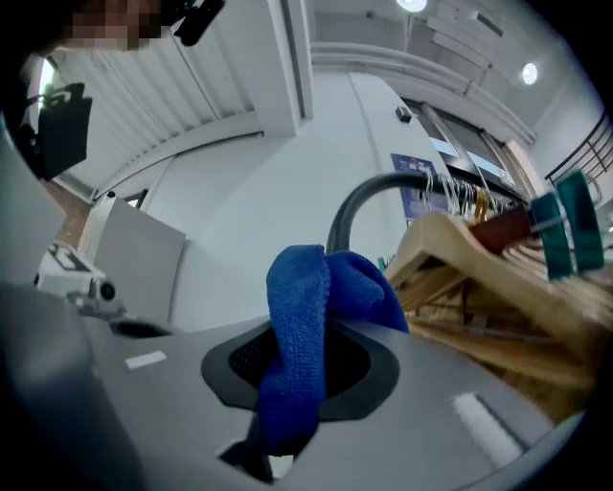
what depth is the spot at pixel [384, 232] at 59.5 centimeters
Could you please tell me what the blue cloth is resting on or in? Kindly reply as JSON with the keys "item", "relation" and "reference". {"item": "blue cloth", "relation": "draped over", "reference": "dark opening in the grey surface"}
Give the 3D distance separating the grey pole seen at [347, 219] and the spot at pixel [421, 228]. 9.0 centimeters
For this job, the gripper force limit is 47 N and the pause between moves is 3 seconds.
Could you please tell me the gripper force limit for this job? 47 N
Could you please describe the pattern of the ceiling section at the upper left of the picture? It is white with parallel ridges or grooves running across it.
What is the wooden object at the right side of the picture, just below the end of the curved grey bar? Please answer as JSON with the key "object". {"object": "clothes hanger"}
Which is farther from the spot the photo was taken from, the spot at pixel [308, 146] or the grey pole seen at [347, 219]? the spot at pixel [308, 146]
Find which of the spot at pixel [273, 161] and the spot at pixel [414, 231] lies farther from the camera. the spot at pixel [273, 161]
